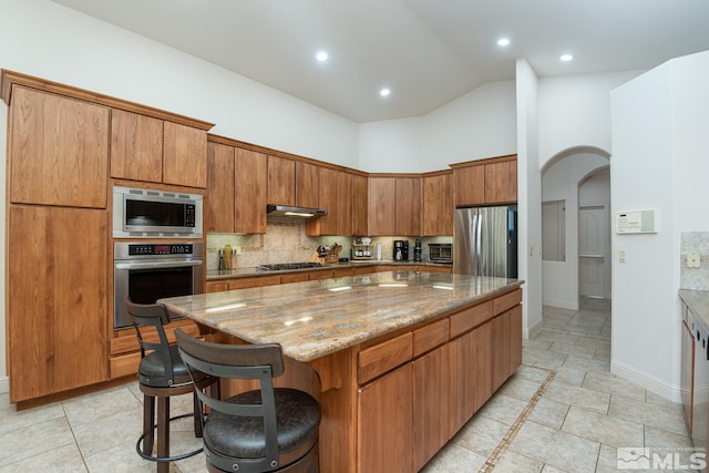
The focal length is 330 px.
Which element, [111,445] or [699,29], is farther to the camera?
[699,29]

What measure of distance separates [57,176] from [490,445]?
12.3ft

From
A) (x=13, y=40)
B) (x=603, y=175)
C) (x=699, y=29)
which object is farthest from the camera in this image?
(x=603, y=175)

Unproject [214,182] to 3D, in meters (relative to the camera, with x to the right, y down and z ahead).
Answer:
(-1.61, -0.62, 3.84)

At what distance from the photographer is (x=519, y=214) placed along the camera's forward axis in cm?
451

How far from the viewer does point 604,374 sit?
3.23 meters

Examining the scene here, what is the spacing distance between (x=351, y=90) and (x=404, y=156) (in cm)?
169

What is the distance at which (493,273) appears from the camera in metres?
4.70

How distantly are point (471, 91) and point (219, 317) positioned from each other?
552 centimetres

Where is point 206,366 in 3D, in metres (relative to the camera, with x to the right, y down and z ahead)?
(-0.49, 0.43, 1.10)

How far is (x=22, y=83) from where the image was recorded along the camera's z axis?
249cm

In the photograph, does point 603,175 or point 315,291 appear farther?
point 603,175

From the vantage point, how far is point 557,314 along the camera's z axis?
226 inches

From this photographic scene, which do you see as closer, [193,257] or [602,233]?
[193,257]

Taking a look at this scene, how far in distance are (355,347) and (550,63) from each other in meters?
4.92

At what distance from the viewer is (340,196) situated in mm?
5426

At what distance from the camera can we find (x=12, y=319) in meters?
2.46

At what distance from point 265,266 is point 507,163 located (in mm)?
3661

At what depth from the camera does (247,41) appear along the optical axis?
12.5ft

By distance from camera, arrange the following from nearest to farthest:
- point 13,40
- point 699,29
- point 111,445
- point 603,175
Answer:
point 111,445 → point 13,40 → point 699,29 → point 603,175

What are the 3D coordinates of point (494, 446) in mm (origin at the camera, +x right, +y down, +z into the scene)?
(890, 1336, 2115)

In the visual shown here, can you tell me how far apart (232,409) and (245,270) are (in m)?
3.21

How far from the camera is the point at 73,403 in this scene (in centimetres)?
270
